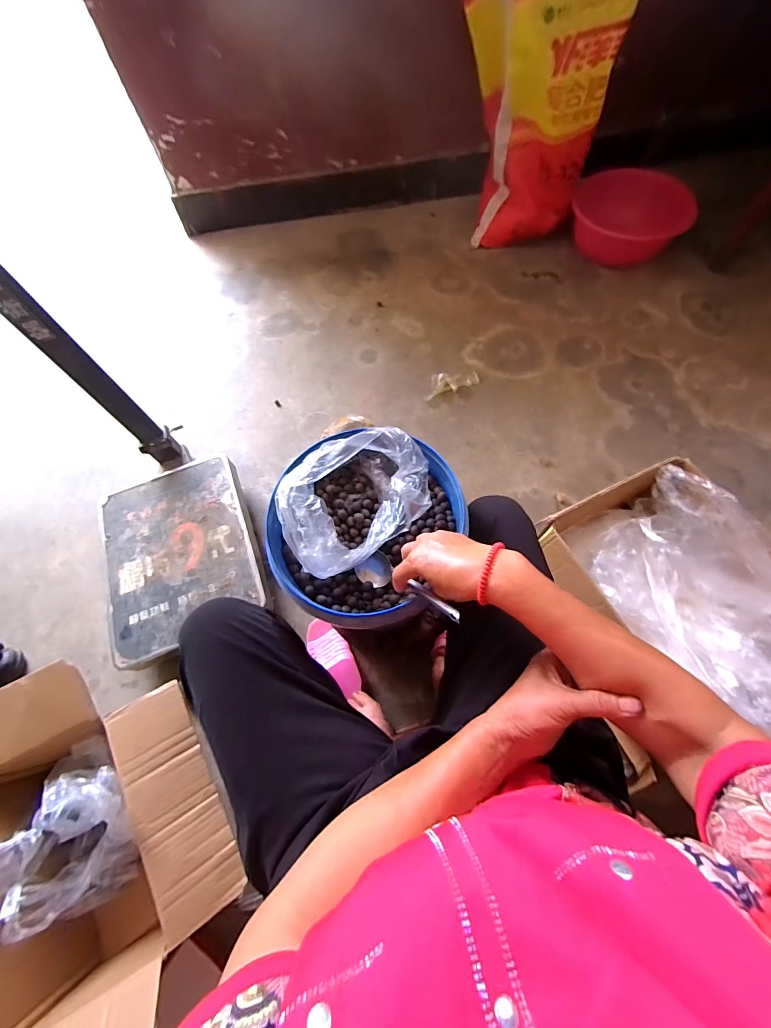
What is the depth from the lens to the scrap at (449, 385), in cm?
108.5
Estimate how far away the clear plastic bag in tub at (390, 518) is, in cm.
49.1
